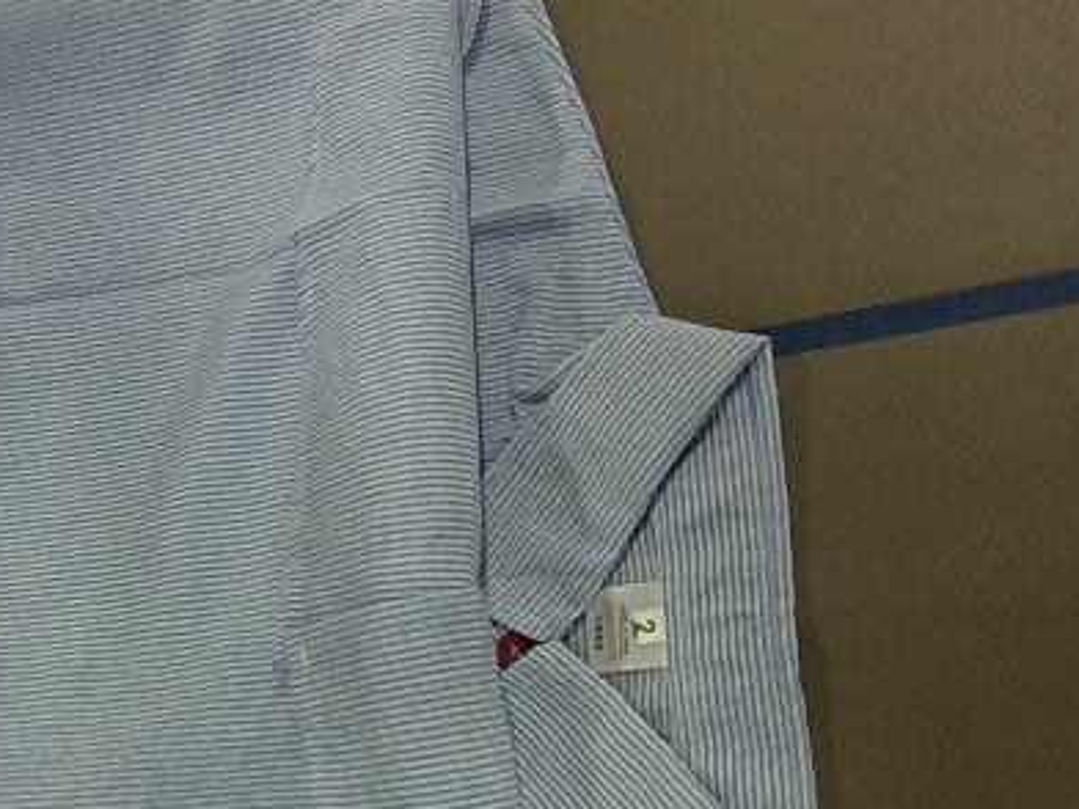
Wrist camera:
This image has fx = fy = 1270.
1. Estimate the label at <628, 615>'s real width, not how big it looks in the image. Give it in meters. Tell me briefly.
The real-world width of the label at <628, 615> is close to 0.023 m.
